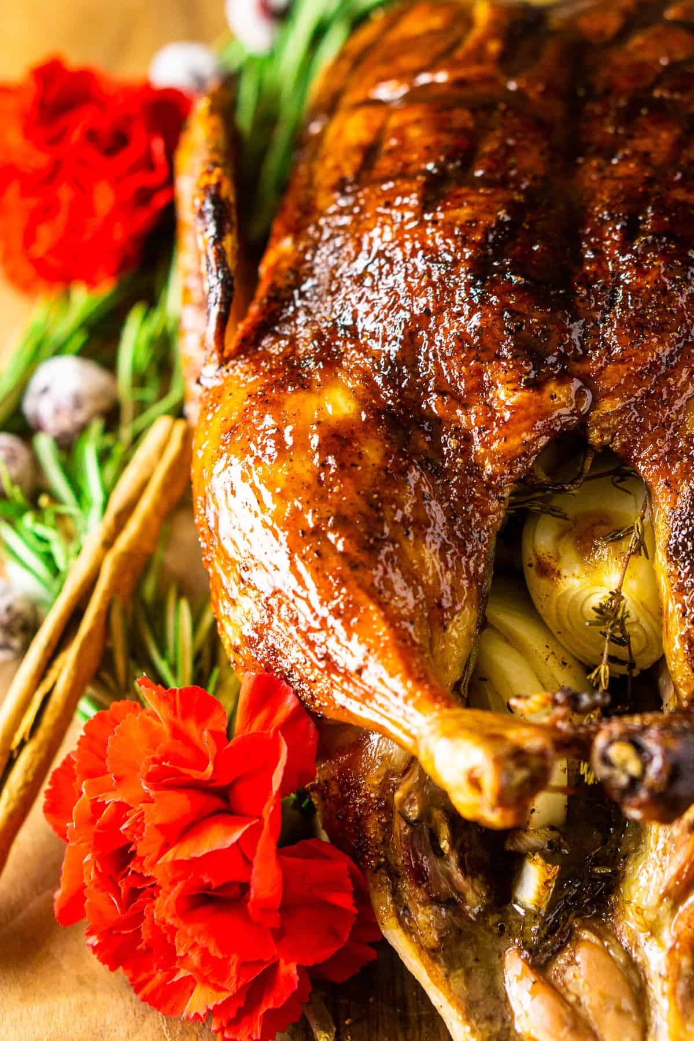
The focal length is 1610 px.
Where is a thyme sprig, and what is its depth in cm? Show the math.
Position in the image: (617, 607)
Opposite edges: (602, 690), (644, 499)
Size in pixels = sqrt((644 - 602)^2 + (690 - 499)^2) = 196 px
True size: about 5.5 cm
Depth = focal length * true size / size in pixels = 1610 * 5.5 / 196 = 45.2 cm
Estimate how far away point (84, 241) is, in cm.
66.1
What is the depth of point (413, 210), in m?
0.495
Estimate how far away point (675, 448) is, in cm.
45.5
